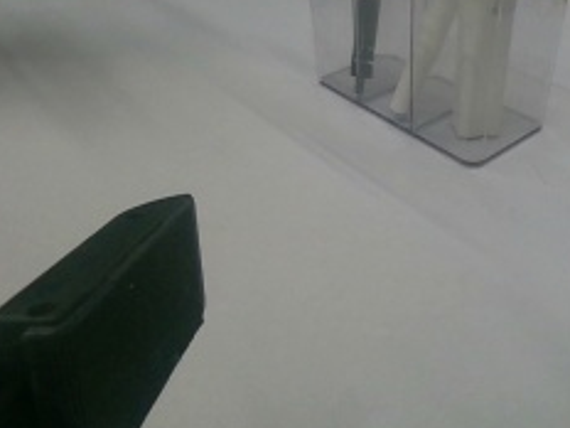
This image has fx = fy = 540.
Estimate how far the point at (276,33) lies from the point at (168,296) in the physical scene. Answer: approx. 34.3 cm
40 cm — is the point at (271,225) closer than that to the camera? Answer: yep
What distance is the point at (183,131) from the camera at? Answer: approx. 29.5 cm
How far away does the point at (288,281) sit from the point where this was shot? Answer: approx. 20.3 cm
